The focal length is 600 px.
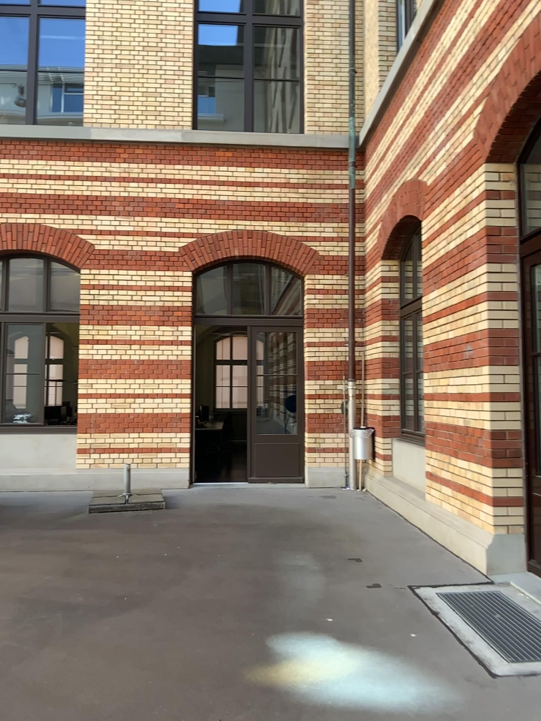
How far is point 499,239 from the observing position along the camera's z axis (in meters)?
4.66

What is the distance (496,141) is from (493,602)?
3.34 m

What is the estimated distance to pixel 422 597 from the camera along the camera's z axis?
3.95m

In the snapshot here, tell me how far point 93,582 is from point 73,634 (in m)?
0.86

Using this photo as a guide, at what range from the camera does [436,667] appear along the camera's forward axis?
2.97 metres

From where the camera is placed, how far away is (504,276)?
459 centimetres

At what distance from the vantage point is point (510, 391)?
451 centimetres

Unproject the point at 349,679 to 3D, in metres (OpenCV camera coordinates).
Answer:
(0.37, 1.53, 2.87)

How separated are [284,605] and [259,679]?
973mm

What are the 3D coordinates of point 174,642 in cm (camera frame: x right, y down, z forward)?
(-54, 157, 332)

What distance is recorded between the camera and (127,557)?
193 inches

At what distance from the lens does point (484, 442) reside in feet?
15.7

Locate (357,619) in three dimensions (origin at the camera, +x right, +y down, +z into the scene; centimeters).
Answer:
(52, 157, 360)

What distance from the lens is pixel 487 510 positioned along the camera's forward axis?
4.75 metres

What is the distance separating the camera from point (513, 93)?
4.21 metres
